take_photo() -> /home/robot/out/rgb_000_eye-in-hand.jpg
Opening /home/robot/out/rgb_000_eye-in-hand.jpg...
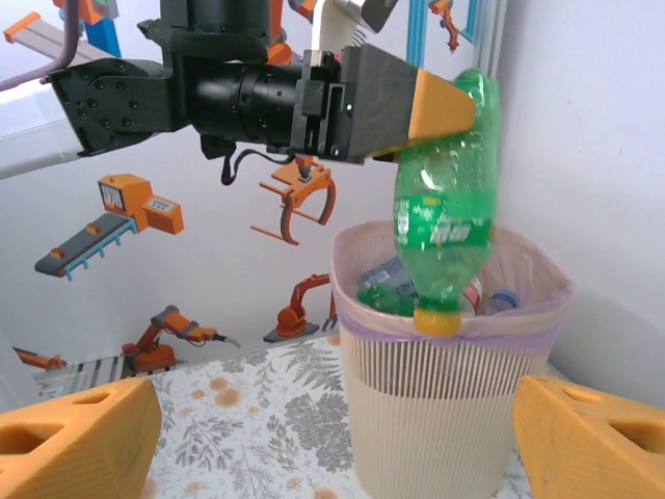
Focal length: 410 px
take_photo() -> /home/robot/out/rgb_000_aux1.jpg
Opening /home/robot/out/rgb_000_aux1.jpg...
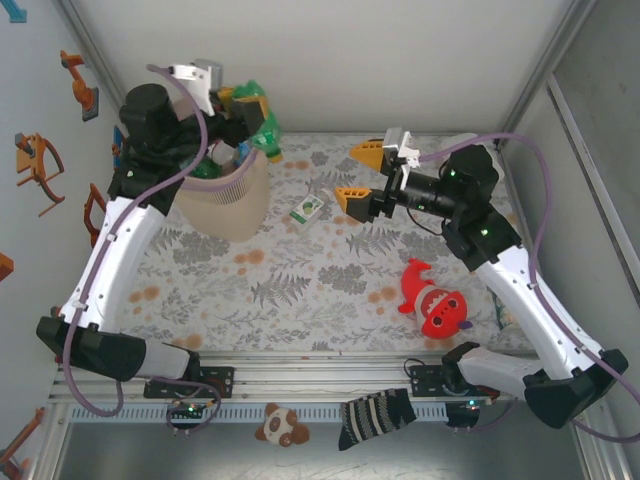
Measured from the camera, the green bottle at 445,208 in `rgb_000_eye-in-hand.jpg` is 243 mm away.
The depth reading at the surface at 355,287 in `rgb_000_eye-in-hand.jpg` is 534 mm.
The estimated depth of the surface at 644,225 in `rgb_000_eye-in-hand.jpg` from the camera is 594 mm.
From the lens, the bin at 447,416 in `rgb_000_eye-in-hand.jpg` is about 424 mm away.
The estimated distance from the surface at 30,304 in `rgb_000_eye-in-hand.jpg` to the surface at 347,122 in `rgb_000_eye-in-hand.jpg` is 717 mm.
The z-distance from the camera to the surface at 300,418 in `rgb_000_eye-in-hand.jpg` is 642 mm.
